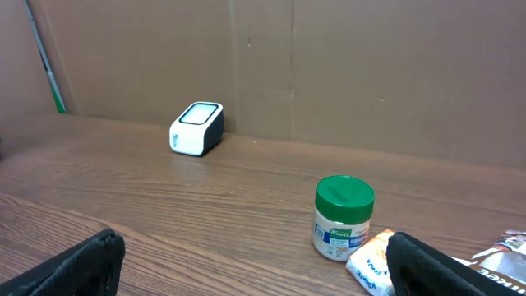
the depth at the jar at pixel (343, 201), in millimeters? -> Approximately 290 mm
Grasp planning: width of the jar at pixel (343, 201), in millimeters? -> Approximately 60 mm
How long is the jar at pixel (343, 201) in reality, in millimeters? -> Approximately 101 mm
